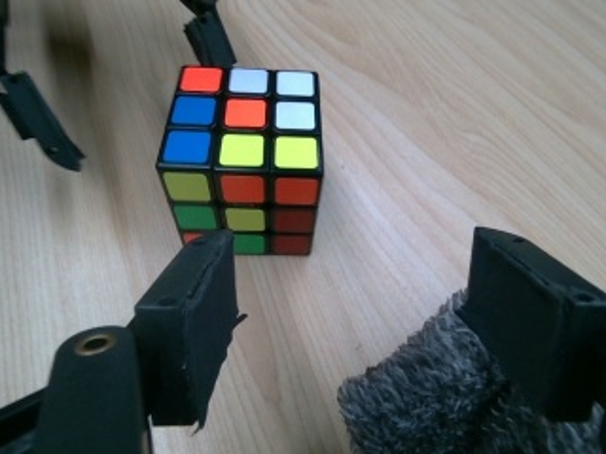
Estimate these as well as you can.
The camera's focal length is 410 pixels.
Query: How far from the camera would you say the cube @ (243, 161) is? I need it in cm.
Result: 14.1 centimetres
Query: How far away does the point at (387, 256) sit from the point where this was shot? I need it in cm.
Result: 18.8 centimetres
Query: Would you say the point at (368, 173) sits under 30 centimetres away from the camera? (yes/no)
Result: yes
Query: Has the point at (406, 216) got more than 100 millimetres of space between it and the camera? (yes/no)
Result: yes
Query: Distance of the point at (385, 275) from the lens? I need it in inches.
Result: 7.2 inches
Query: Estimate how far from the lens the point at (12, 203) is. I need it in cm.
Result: 19.2 centimetres
